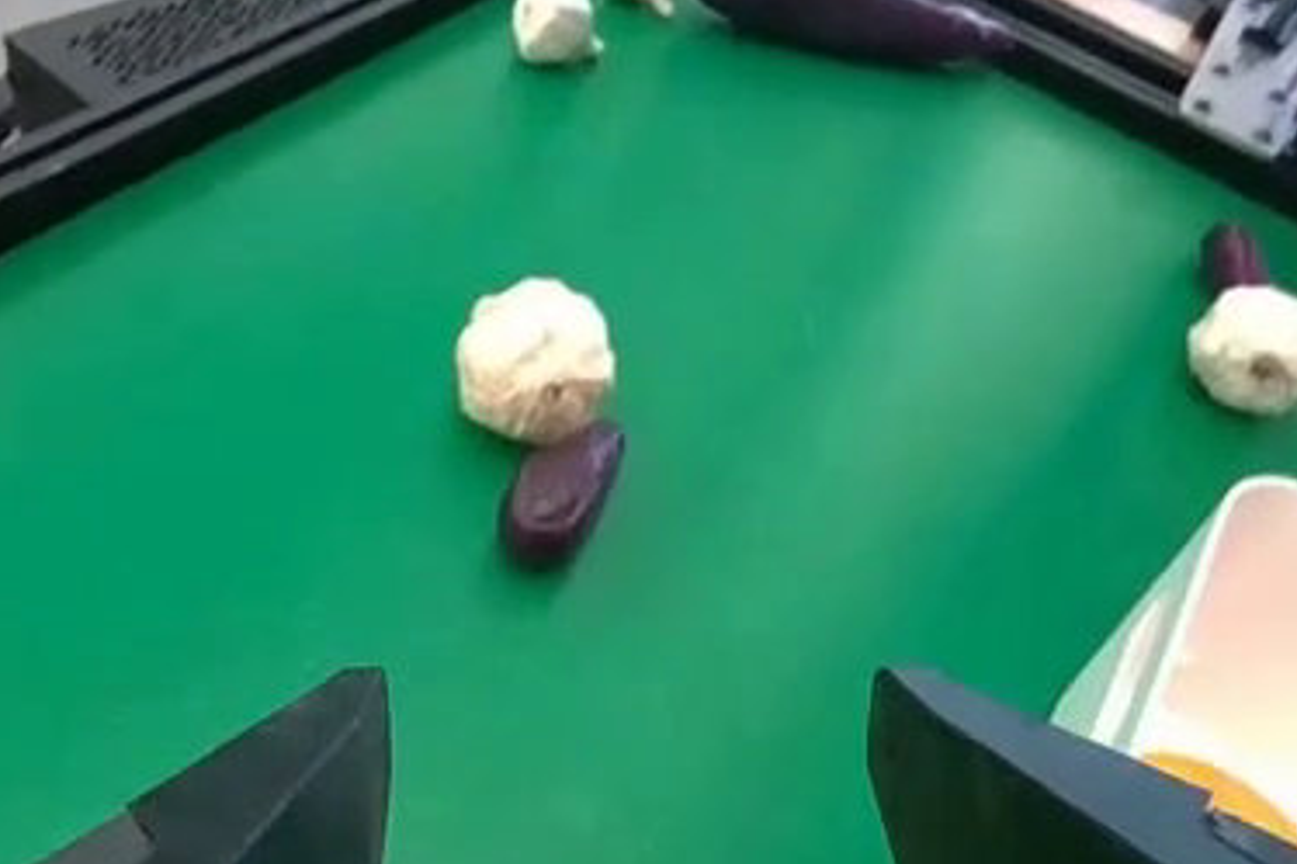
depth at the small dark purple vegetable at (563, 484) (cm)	30.2
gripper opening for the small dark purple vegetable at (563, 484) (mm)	25
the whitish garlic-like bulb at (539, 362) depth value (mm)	311
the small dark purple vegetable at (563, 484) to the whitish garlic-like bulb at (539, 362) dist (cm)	3.5
